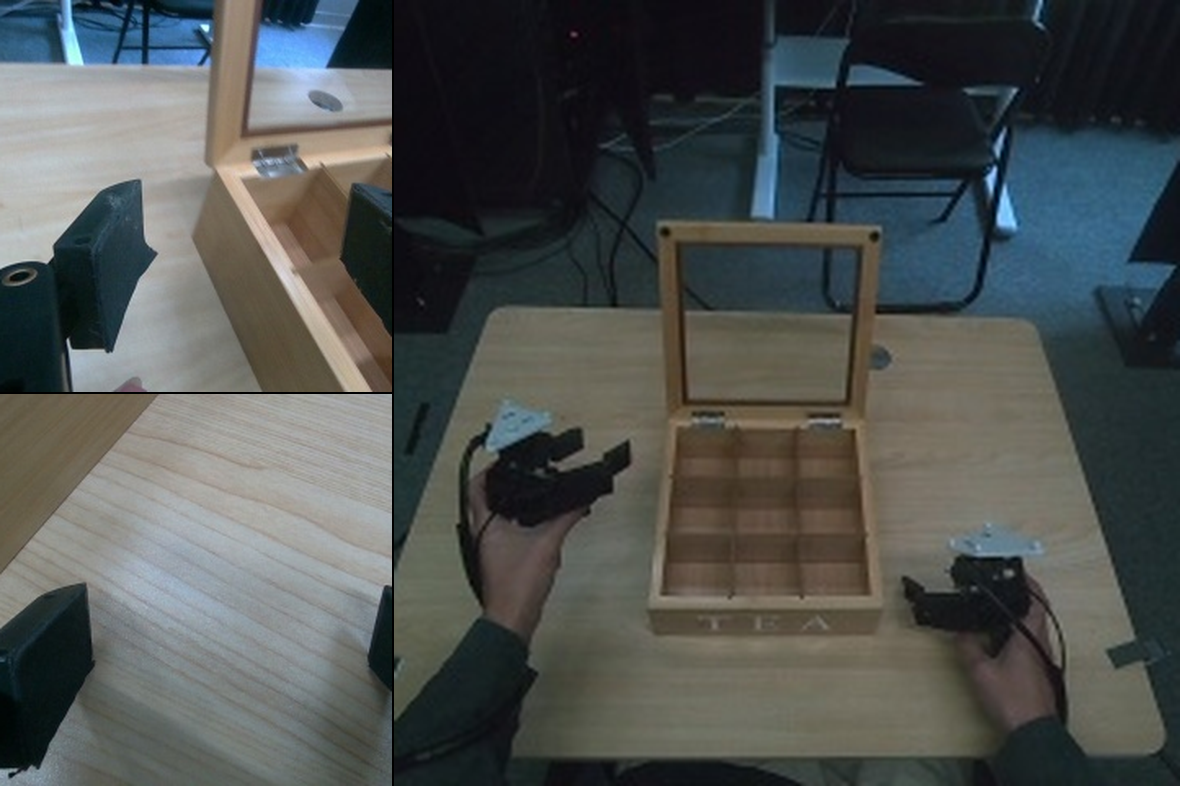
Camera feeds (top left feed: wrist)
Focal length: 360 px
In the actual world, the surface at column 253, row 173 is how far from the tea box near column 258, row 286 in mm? Around 71 mm.
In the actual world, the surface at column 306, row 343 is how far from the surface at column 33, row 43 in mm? Around 1752 mm.
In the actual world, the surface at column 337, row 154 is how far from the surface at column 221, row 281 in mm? Around 126 mm.
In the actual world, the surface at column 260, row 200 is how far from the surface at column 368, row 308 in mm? Around 100 mm.
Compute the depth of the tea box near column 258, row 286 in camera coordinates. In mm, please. Roughly 193 mm.
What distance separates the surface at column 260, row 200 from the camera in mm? The depth is 246 mm.
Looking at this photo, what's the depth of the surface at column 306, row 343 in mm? Its depth is about 162 mm.
